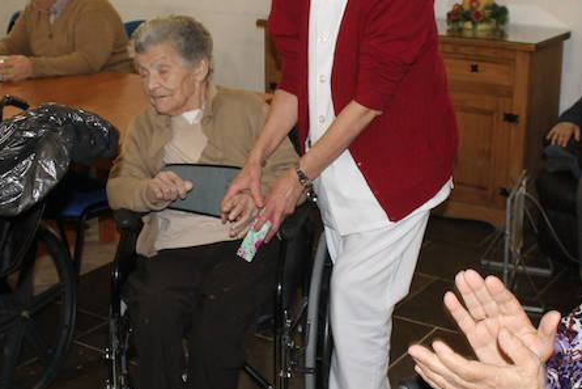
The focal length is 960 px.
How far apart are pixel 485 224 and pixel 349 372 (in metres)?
2.24

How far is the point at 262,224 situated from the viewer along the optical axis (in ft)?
7.87

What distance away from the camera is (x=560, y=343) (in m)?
1.74

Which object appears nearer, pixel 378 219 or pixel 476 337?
pixel 476 337

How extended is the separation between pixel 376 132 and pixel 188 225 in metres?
0.60

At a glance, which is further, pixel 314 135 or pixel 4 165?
pixel 314 135

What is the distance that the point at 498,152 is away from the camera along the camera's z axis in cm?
440

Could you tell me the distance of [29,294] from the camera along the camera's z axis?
319 centimetres

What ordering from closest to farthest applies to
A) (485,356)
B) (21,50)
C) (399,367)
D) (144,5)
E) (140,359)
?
(485,356) → (140,359) → (399,367) → (21,50) → (144,5)

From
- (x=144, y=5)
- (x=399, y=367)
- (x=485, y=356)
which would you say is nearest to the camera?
(x=485, y=356)

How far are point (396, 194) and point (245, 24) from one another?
137 inches

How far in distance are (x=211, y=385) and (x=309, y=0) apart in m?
0.98

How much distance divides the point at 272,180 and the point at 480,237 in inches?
84.2

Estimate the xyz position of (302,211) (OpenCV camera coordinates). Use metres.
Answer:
(0.03, 0.04, 2.53)

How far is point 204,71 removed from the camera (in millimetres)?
2627

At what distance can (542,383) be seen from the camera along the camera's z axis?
1382 mm

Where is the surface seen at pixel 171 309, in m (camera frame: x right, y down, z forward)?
(-0.30, 0.29, 2.39)

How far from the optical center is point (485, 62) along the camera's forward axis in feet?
14.2

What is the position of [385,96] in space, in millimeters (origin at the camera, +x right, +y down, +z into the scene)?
(222, -231, 2271)

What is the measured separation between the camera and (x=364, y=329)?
8.08ft

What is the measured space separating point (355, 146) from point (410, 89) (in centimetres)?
19

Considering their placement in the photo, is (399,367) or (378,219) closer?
(378,219)

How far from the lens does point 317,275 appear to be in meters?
2.54
